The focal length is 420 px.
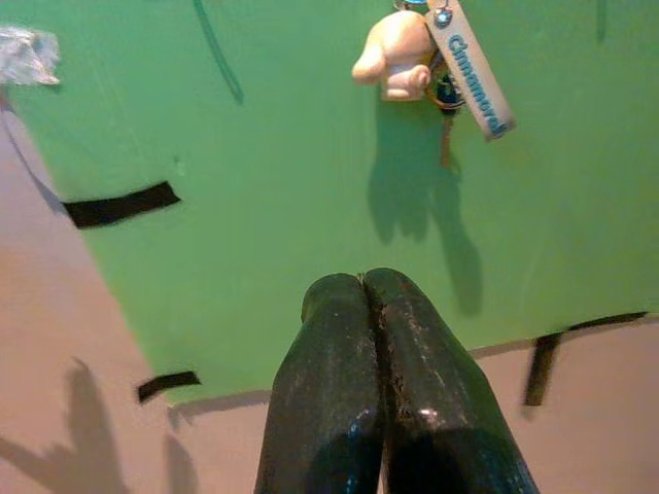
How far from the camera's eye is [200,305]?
27.3 centimetres

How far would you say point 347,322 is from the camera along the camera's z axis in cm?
7.0

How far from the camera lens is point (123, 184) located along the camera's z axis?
22.4 cm

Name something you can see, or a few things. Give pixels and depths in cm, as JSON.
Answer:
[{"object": "keys", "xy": [447, 94], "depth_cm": 18.6}]

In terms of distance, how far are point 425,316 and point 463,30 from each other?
0.139 meters

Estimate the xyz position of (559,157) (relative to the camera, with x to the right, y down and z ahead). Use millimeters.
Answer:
(129, -46, 231)

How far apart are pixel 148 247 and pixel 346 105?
5.57 inches

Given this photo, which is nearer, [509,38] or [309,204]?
[509,38]

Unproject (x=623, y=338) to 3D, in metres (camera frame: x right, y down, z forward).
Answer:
(0.235, 0.078, 0.329)

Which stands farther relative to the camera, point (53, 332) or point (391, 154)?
point (53, 332)

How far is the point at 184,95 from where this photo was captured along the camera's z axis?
0.200 m

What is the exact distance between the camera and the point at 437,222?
25.0 centimetres

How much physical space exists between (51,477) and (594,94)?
0.500m

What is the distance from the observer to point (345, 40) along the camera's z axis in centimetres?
19.0

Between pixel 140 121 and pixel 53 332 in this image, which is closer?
pixel 140 121

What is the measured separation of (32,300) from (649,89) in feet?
1.252

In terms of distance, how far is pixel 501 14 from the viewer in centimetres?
18.8

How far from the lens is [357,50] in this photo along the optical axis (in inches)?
7.59
